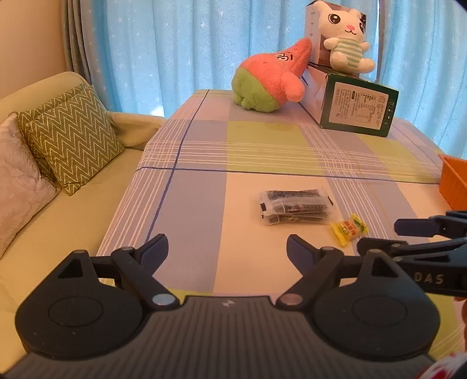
Edge to edge, the packets span 35 mm.
The camera is separated from the packets by 223 mm.
In the real scene, the candy at x=349, y=229 and the packets at x=295, y=207 are separated by 68 mm, point to point.
